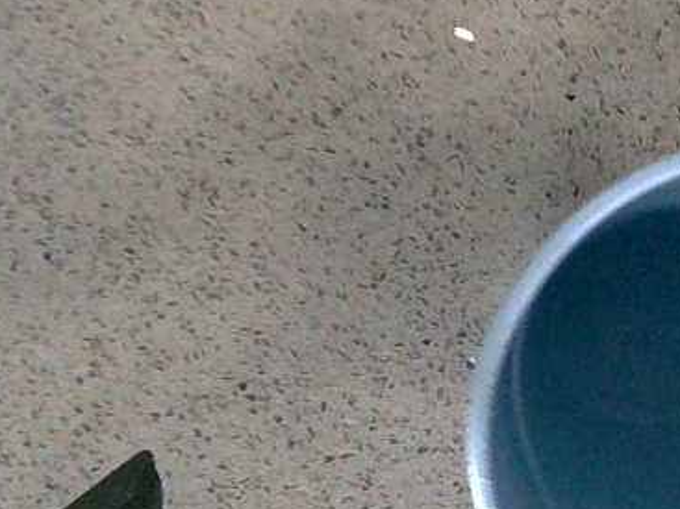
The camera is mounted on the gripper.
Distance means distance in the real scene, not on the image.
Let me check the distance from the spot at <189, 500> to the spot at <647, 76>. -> 172 millimetres
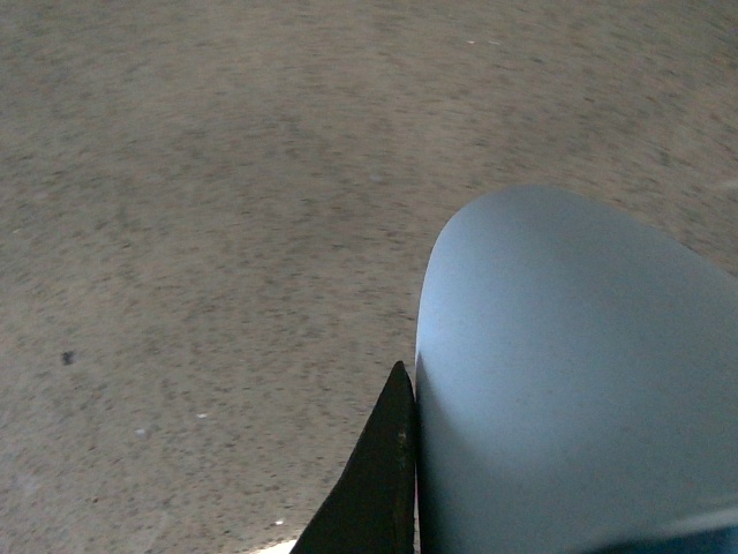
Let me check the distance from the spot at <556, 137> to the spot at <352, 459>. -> 217 millimetres
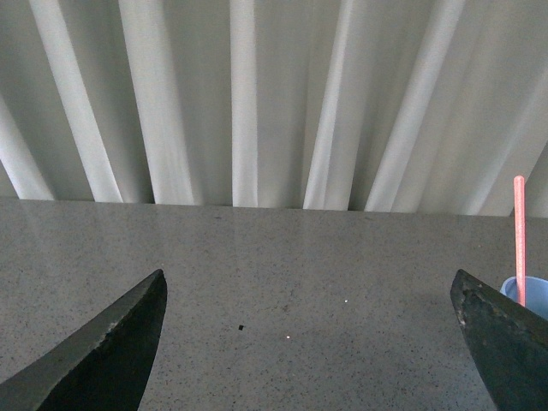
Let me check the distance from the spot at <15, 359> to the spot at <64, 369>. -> 432 millimetres
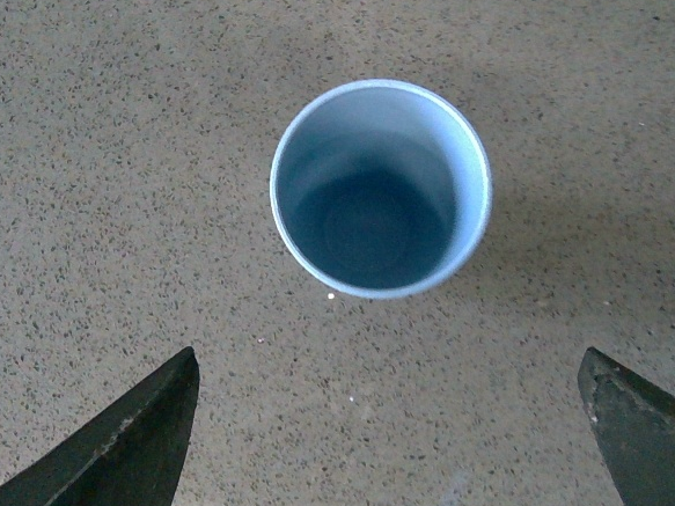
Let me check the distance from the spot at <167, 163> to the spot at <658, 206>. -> 291 millimetres
